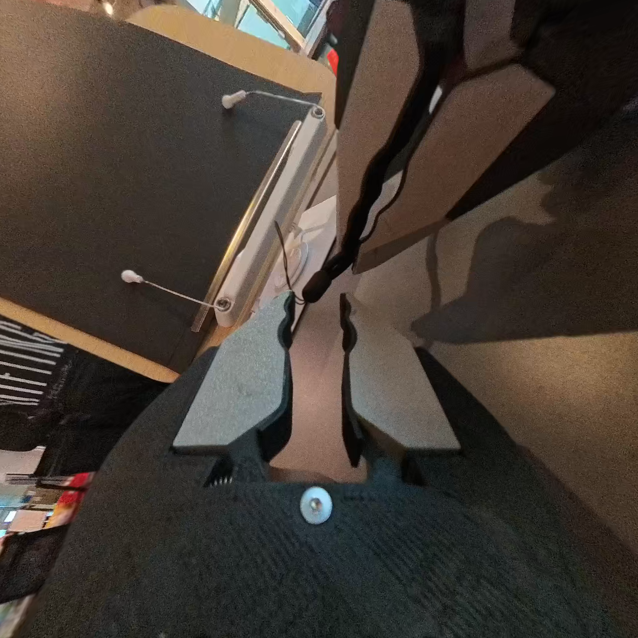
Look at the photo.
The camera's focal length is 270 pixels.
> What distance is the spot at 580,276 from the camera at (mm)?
113 mm
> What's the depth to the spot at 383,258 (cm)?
13 cm
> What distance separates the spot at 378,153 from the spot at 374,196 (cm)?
2 cm
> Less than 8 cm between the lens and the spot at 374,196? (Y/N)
N
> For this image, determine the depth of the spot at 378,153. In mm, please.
108 mm
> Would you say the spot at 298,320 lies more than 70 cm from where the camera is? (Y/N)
N
